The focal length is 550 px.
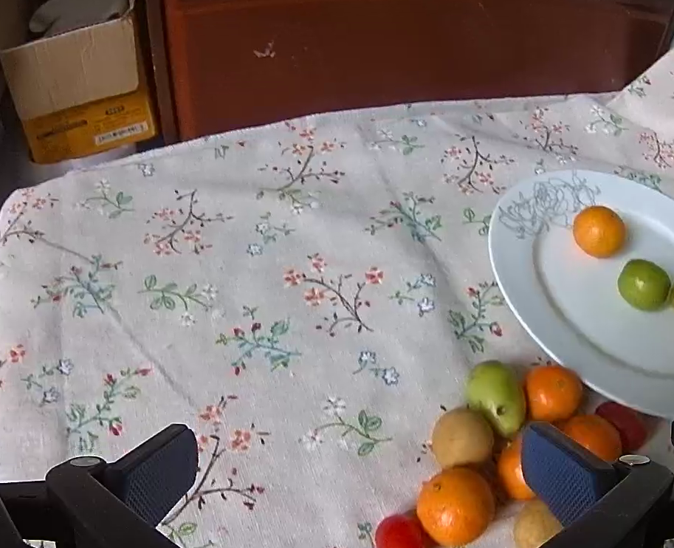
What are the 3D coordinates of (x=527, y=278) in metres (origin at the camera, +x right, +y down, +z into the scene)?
(0.106, 0.002, 0.296)

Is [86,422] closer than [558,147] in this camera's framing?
Yes

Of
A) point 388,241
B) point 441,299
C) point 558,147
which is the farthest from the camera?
point 558,147

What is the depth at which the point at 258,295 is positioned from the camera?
0.295m

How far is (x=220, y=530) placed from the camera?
207 mm

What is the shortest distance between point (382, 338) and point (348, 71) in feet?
0.652

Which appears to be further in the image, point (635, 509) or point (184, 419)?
point (184, 419)

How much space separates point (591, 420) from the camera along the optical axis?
0.734ft

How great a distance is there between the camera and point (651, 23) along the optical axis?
39.6 centimetres

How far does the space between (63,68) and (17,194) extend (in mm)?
145

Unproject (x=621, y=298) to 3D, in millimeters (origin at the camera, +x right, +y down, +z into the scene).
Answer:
(171, 13, 300)

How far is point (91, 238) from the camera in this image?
31.5cm

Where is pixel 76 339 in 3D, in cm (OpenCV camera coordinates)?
(-13.7, 3.3, 26.6)

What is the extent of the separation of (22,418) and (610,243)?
1.117 ft

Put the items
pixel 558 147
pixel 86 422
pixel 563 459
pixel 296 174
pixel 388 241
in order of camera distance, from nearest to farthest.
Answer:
1. pixel 563 459
2. pixel 86 422
3. pixel 388 241
4. pixel 296 174
5. pixel 558 147

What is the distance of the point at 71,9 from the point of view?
51.5 centimetres

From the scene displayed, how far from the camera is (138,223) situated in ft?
1.069

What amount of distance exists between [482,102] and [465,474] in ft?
1.027

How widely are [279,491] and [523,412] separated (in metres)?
0.114

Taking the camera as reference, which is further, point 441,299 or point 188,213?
point 188,213

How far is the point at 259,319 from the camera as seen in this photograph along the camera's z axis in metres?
0.283

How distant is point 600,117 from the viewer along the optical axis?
1.390 feet

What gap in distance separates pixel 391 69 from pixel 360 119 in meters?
0.043
